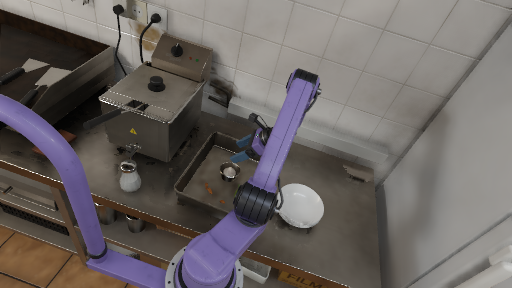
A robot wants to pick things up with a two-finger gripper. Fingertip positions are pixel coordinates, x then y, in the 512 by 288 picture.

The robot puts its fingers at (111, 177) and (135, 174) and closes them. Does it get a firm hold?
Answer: No

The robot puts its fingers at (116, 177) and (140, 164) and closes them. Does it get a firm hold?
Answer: Yes

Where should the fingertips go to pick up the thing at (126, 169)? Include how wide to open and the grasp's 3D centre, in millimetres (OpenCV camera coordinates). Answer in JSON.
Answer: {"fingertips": [[117, 172], [140, 169]], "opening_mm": 71, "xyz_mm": [-423, 90, 978]}

